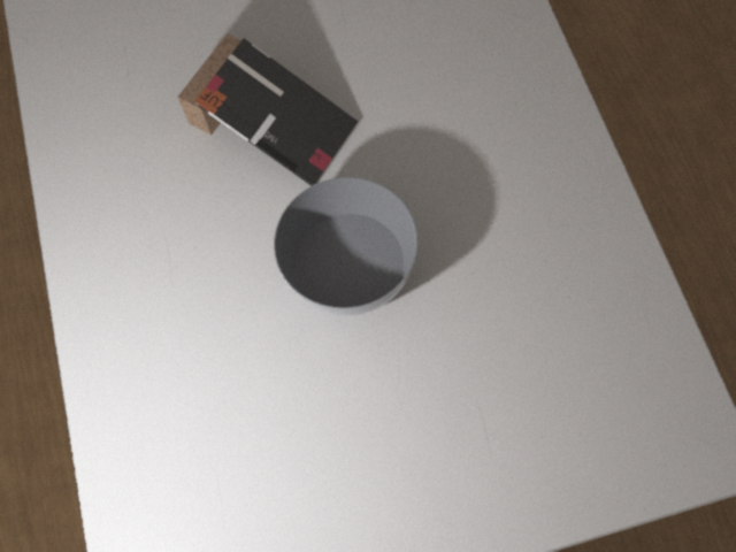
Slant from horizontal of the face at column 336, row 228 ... 0 degrees
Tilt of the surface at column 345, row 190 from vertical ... 10 degrees
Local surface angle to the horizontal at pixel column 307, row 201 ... 81 degrees
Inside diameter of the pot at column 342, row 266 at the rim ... 0.161 meters
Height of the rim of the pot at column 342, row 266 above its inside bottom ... 0.064 meters
